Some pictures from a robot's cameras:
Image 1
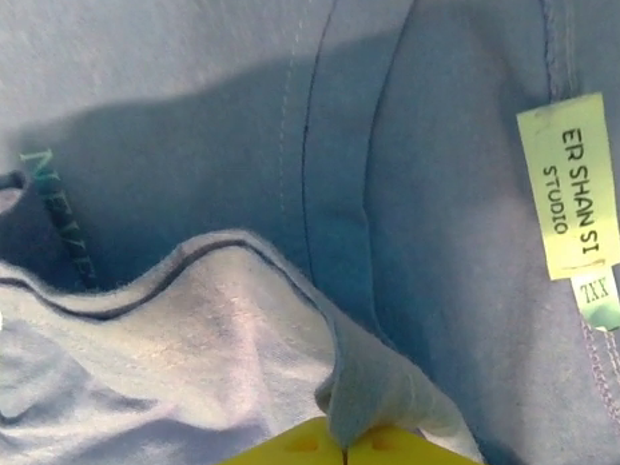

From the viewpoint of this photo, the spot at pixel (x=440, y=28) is 4.6 inches away.
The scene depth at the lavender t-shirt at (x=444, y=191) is 5.0 inches.
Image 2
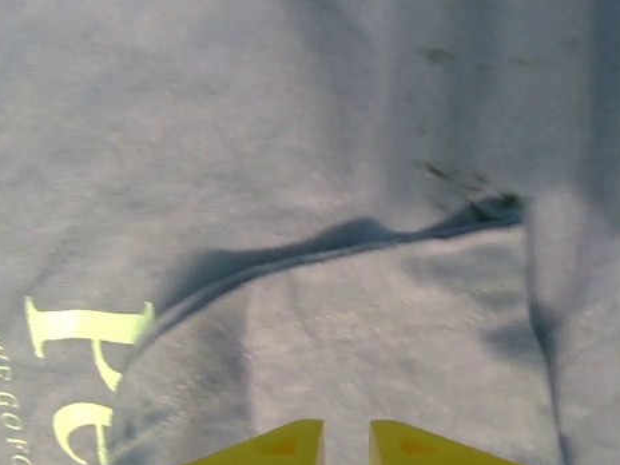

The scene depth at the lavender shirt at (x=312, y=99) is 5.5 inches.
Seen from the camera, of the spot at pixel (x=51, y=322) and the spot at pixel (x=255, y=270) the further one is the spot at pixel (x=51, y=322).
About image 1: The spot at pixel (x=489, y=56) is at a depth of 4.6 inches.
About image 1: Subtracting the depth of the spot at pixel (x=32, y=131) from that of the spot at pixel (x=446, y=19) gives -1.4 inches.
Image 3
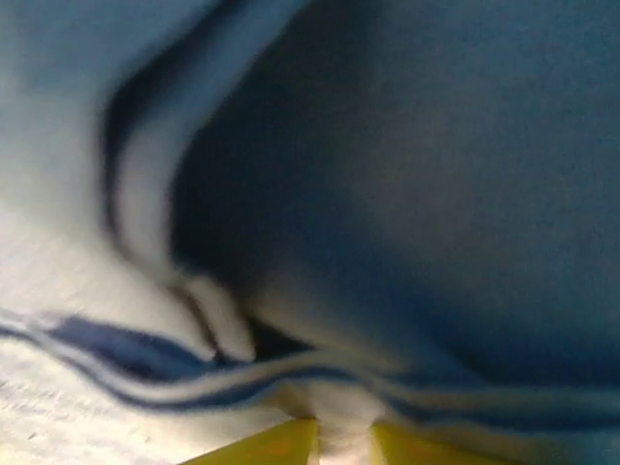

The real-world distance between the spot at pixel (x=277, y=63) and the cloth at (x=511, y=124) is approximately 1.1 inches.
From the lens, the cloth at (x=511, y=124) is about 2.1 inches away.
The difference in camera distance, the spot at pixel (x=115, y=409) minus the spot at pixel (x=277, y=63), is 2.2 inches.
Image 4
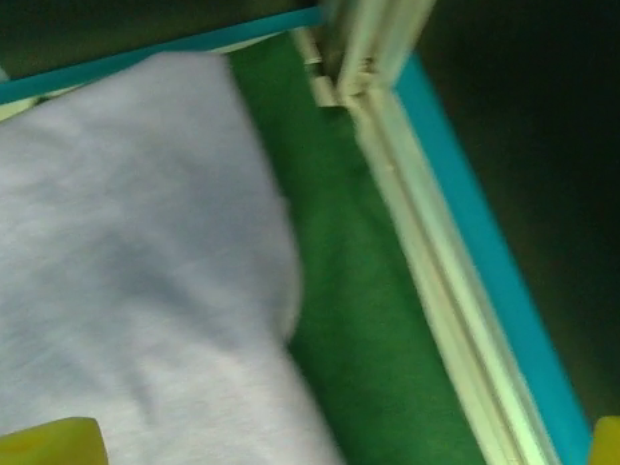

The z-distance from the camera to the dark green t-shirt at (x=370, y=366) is 7.5 inches.
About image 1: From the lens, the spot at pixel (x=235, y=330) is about 5.5 inches away.
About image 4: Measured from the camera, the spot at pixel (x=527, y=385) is 8.5 inches away.
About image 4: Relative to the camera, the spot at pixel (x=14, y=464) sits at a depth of 2.9 inches.
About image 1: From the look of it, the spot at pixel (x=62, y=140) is 5.9 inches from the camera.
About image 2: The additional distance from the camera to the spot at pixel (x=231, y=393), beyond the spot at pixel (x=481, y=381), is 0.9 inches.
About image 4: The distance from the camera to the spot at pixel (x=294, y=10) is 9.9 inches.
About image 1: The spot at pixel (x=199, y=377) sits 5.9 inches from the camera.
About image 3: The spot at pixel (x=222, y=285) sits 3.3 inches from the camera.
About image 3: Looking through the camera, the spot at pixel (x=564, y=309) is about 2.4 inches away.
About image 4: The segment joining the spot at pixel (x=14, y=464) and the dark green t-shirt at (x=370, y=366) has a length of 5.3 inches.
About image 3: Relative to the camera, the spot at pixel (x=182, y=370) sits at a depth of 3.9 inches.
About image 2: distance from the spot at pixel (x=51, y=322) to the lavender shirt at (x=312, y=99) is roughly 4.6 inches
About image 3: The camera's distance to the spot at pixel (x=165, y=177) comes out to 2.9 inches.
